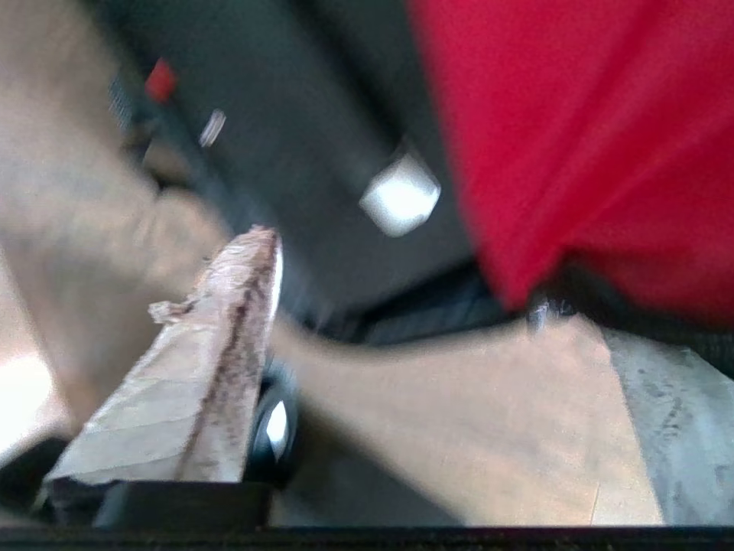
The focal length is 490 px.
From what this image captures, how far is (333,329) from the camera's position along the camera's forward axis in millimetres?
295

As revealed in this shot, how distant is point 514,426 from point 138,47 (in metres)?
0.44

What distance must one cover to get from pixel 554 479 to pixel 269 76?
46.8 centimetres

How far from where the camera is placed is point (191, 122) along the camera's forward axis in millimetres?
292

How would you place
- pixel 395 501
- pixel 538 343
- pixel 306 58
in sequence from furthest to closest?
1. pixel 395 501
2. pixel 538 343
3. pixel 306 58

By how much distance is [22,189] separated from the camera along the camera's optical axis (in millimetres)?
602

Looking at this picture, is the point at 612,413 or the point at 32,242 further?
the point at 32,242

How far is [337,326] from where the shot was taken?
294 millimetres

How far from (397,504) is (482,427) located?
0.517ft

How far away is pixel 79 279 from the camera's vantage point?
639 mm

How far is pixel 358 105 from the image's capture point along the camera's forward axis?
0.25 metres

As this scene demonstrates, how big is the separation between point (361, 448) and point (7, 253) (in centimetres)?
52.7

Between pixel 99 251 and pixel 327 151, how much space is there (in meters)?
0.45

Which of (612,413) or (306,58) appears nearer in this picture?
(306,58)

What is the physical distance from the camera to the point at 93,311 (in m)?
0.66

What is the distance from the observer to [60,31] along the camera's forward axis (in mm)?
485

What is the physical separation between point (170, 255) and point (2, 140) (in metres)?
0.24

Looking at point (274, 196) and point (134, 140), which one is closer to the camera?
point (274, 196)

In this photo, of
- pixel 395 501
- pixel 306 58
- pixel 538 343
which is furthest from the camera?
pixel 395 501

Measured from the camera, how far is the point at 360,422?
0.56 metres

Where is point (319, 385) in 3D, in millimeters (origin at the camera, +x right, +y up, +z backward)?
(-53, -123, -559)

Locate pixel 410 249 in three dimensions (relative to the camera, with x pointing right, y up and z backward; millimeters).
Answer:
(24, 14, -271)

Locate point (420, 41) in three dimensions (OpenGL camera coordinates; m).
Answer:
(0.024, 0.107, -0.225)
